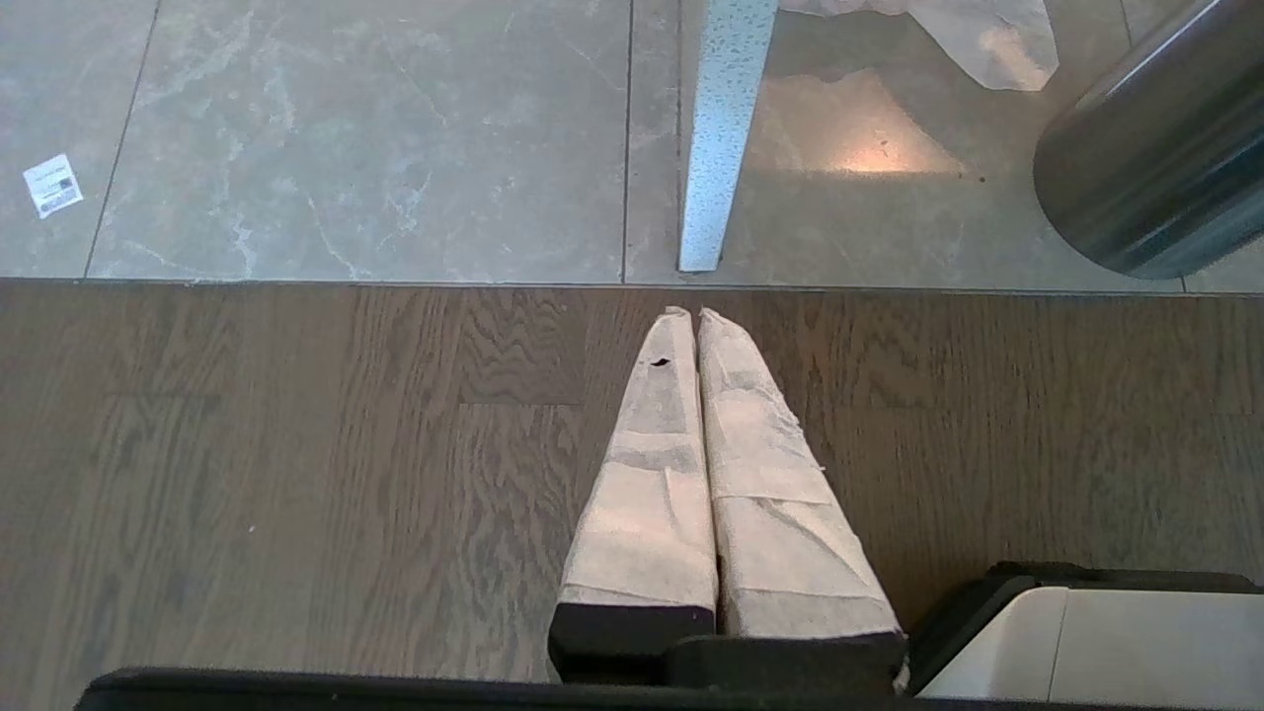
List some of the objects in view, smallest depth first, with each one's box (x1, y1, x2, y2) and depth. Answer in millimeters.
- white and black device: [910, 564, 1264, 709], 385 mm
- dark metal cylinder: [1034, 0, 1264, 278], 594 mm
- white paper label: [24, 154, 83, 219], 769 mm

